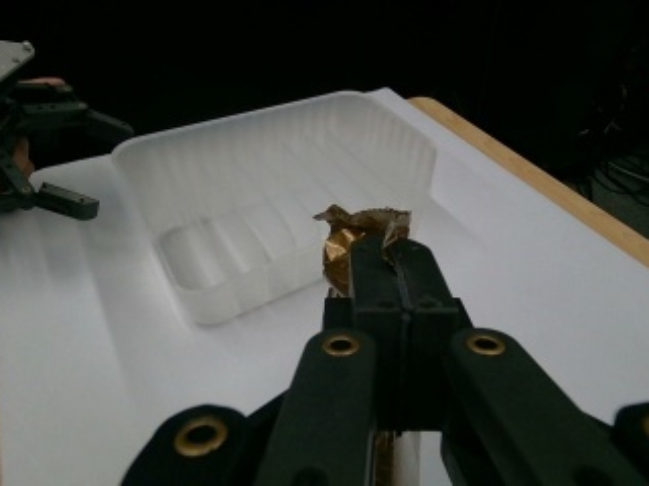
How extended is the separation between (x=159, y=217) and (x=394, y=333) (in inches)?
14.22

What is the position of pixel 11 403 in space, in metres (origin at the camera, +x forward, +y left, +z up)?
(0.295, 0.201, -0.104)

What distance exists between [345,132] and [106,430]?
0.32m

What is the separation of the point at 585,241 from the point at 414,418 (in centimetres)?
41.2

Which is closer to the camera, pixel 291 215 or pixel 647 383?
pixel 647 383

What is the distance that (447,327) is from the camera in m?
0.08

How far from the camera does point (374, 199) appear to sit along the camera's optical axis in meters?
0.44

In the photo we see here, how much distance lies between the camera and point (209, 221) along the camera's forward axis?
0.42m

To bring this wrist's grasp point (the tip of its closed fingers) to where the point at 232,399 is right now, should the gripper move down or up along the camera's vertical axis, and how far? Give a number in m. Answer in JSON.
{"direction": "down", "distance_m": 0.098}

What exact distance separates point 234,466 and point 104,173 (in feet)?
1.61

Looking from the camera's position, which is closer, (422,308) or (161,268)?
(422,308)

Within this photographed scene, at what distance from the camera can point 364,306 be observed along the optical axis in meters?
0.08

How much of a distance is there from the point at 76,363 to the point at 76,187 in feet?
0.70

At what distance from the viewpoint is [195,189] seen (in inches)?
15.88

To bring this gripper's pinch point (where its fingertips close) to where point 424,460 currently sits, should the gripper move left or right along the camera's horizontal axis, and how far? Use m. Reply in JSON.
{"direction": "right", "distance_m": 0.047}

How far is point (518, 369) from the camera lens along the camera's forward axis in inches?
2.47

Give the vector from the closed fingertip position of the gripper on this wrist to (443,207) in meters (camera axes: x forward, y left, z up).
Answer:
(0.335, -0.107, 0.043)

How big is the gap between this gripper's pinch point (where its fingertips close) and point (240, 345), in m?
0.24

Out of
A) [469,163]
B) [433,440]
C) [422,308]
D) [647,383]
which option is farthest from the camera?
[469,163]

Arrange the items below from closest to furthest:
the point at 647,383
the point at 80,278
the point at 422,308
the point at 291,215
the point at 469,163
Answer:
the point at 422,308 → the point at 647,383 → the point at 80,278 → the point at 291,215 → the point at 469,163

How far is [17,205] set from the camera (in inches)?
13.39

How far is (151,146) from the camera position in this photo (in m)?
0.36

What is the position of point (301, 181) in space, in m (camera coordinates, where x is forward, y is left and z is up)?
(0.456, 0.023, 0.064)

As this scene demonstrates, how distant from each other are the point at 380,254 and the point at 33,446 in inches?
11.01

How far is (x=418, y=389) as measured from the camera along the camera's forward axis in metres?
0.08

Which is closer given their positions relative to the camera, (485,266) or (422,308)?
(422,308)

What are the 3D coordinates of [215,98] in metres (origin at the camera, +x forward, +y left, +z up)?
(1.271, 0.306, 0.413)
